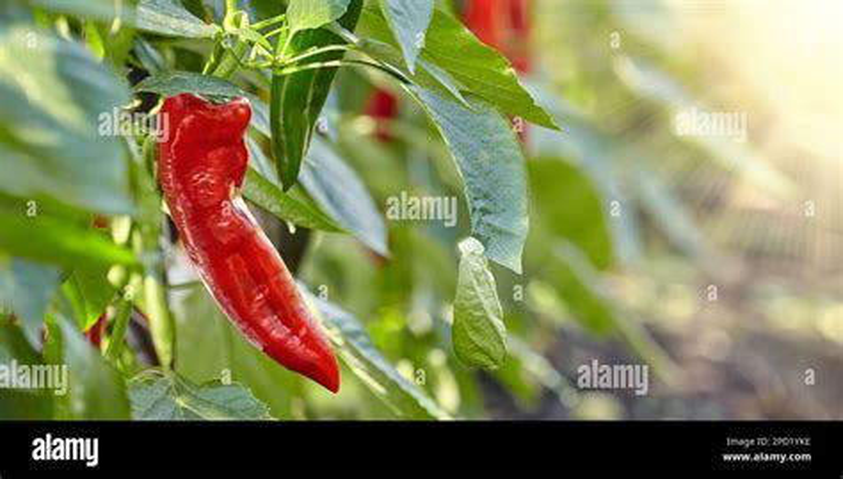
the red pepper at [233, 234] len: 15.2 cm.
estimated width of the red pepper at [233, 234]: 3.2 cm.
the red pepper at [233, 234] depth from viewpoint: 114.5 cm.
